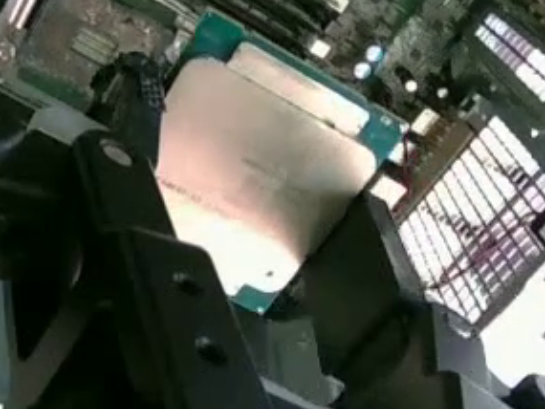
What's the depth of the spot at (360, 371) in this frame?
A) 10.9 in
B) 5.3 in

B) 5.3 in

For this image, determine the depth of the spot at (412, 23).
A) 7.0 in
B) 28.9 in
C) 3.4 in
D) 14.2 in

D) 14.2 in

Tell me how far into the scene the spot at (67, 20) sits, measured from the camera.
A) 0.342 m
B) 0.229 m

A) 0.342 m

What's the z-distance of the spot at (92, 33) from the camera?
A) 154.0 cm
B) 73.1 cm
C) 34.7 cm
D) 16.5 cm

C) 34.7 cm

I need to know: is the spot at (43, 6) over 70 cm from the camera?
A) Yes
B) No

B) No

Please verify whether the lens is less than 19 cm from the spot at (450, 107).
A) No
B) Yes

A) No

